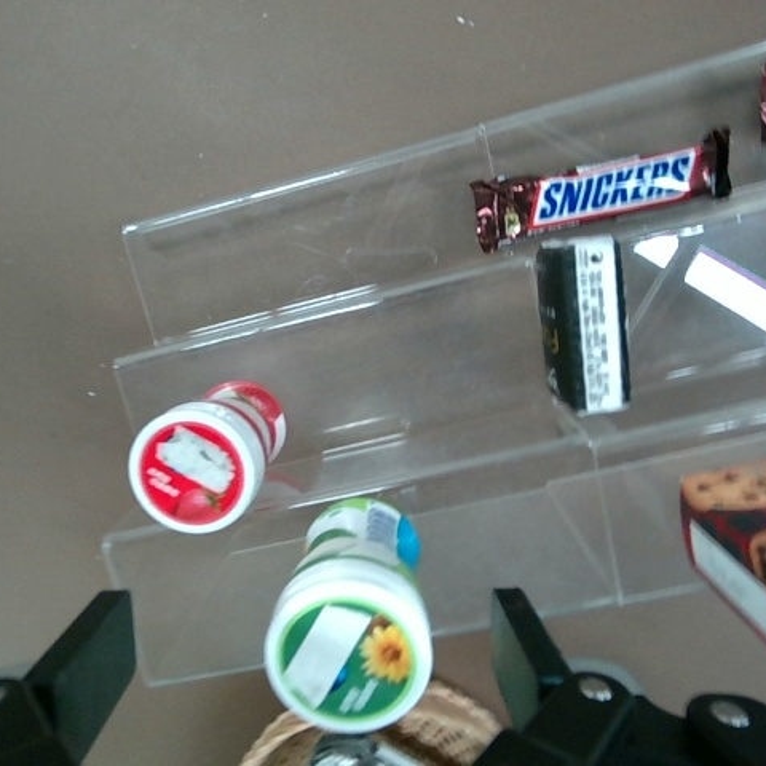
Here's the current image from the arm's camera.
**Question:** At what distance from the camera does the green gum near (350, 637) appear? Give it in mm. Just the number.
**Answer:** 196

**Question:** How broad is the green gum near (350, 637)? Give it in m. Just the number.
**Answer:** 0.052

